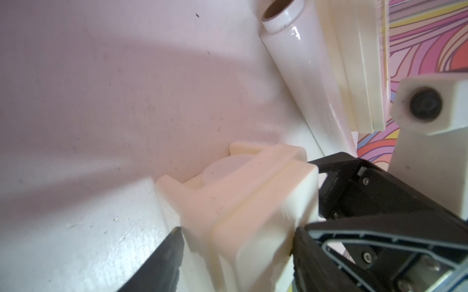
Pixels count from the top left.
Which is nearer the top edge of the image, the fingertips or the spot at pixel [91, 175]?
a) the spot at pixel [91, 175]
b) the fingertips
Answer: a
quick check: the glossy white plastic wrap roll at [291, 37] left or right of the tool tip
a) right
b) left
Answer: a
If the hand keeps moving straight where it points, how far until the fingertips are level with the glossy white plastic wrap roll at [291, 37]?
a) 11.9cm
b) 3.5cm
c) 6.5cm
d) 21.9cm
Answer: a
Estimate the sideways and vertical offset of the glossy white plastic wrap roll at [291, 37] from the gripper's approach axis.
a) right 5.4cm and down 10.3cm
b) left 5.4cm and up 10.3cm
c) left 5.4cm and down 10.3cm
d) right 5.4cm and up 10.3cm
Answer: d
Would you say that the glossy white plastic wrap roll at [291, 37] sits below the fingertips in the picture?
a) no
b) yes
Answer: a
